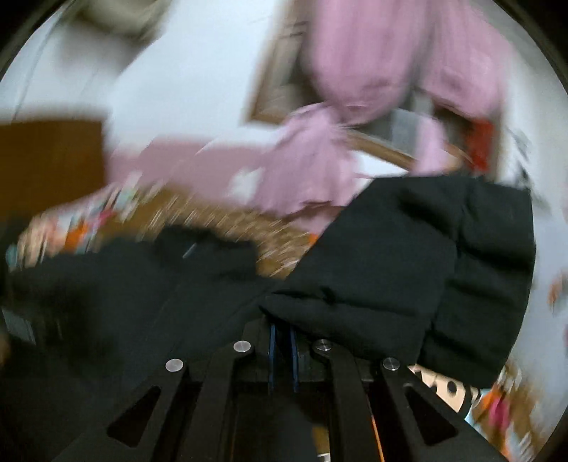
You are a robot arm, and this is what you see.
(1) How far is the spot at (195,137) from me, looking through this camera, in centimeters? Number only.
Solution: 94.4
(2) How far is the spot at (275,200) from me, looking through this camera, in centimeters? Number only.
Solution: 100.5
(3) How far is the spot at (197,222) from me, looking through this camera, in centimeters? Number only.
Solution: 74.9
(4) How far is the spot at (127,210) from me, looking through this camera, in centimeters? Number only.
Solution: 65.5
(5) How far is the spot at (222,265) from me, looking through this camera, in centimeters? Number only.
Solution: 42.0
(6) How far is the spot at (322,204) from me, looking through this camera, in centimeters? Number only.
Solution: 102.1
